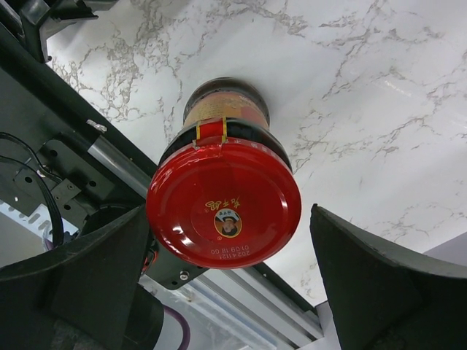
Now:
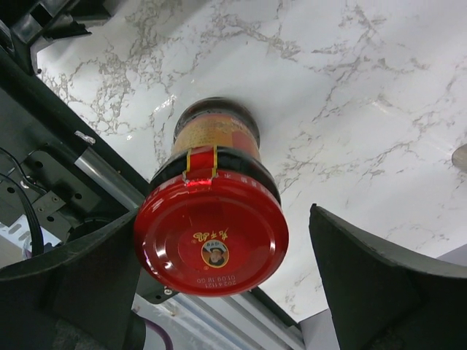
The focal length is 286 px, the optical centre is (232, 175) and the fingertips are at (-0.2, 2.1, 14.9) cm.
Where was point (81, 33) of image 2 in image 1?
[88, 16]
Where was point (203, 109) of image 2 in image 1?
[212, 88]
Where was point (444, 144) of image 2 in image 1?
[461, 117]
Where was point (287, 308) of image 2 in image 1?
[303, 292]
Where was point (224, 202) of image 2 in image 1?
[234, 167]
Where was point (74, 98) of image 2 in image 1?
[84, 86]
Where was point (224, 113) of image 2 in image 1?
[232, 91]
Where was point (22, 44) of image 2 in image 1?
[32, 25]
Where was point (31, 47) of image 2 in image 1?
[40, 28]
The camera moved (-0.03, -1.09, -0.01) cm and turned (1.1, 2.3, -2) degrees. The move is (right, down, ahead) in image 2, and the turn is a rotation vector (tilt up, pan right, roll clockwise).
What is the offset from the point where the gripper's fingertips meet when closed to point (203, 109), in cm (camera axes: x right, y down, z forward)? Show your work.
Same point in image 1: (212, 88)
Lens distortion: small
Without the rotation = (212, 88) rotated by (-1.1, -2.3, 2) degrees = (204, 93)
Shift in y = 93 - 109 = -16 px
Pixels from centre = 93 - 175 = -82 px
Depth = (focal length * move down - pixels from centre * move ahead) / shift = (286 * (-1.09) - (-82) * (-0.01)) / (-16) = (-311.74 - 0.82) / (-16) = -312.56 / (-16) = 19.5 cm
Right of the camera = (x - centre x) * depth / focal length = (203 - 232) * 19.5 / 286 = -2.0 cm
Down from the camera = (y - centre y) * depth / focal length = (109 - 175) * 19.5 / 286 = -4.5 cm
Offset = (right, down, depth) - fingertips = (-2.0, -4.5, 19.5) - (-0.2, 2.1, 14.9) = (-1.8, -6.6, 4.6) cm
Between the fingers? no
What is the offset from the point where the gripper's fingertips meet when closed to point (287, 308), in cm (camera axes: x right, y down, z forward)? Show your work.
Same point in image 1: (303, 292)
Lens distortion: small
Without the rotation = (303, 292) rotated by (-1.1, -2.3, 2) degrees = (287, 300)
Shift in y = 300 - 308 = -8 px, too small to triangulate
Depth: about 35.2 cm
Right of the camera = (x - centre x) * depth / focal length = (287 - 232) * 35.2 / 286 = 6.8 cm
Down from the camera = (y - centre y) * depth / focal length = (308 - 175) * 35.2 / 286 = 16.4 cm
Offset = (right, down, depth) - fingertips = (6.8, 16.4, 35.2) - (-0.2, 2.1, 14.9) = (7.0, 14.3, 20.3) cm
Between the fingers? no
